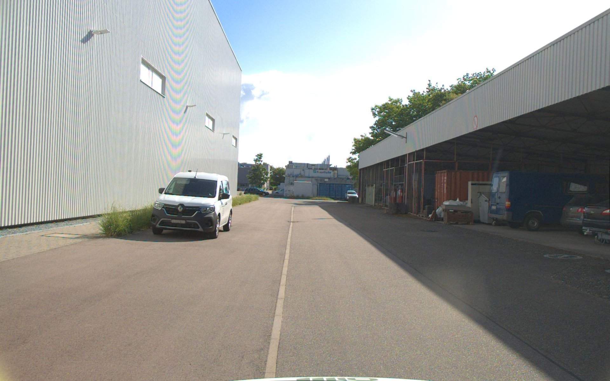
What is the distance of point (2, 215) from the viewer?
1220cm

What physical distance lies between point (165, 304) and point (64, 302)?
1.19m

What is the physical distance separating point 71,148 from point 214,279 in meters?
9.75

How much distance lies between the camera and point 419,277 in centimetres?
905

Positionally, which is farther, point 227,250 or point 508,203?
point 508,203

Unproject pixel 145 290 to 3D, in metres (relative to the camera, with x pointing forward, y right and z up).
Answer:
(7.25, -2.32, -1.40)

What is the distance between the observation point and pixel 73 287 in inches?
277

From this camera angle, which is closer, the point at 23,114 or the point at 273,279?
the point at 273,279

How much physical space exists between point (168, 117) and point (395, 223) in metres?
13.1

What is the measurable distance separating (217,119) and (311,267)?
1396 inches

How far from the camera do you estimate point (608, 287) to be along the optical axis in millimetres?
8194

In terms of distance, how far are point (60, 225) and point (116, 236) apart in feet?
9.85

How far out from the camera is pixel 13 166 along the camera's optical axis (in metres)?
12.5

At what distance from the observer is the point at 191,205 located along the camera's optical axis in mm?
13784

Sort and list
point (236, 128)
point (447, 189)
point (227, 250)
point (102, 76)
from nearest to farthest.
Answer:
point (227, 250) < point (102, 76) < point (447, 189) < point (236, 128)

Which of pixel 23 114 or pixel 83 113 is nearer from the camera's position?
pixel 23 114

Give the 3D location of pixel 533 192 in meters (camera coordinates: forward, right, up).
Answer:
(20.38, 8.90, -0.18)

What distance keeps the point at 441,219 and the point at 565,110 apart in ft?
25.0

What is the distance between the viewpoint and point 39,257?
9383 millimetres

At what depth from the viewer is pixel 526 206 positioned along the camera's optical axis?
20.3 metres

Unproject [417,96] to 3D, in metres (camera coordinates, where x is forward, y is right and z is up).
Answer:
(70.48, 14.76, 11.89)

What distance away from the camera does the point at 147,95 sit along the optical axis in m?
23.5

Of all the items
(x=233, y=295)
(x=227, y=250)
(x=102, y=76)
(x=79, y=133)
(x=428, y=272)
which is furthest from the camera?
(x=102, y=76)
